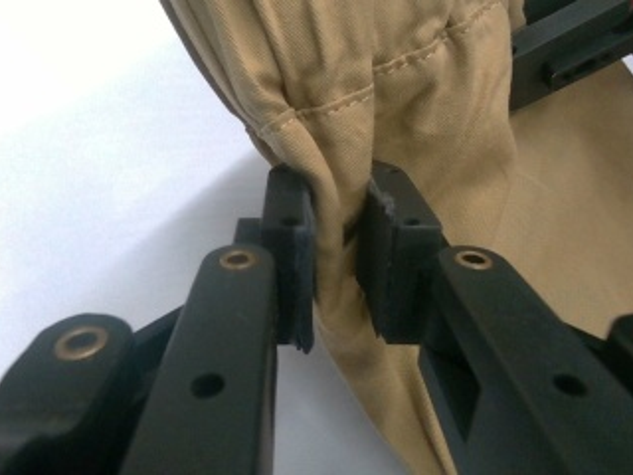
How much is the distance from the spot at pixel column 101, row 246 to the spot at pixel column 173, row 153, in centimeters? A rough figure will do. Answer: 5
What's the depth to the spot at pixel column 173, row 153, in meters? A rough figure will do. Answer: 0.17
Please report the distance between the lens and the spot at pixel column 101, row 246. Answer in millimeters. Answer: 147
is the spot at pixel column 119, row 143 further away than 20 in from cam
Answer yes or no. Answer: No.
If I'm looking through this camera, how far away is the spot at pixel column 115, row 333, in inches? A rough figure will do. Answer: 2
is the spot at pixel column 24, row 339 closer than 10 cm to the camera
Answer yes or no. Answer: No.
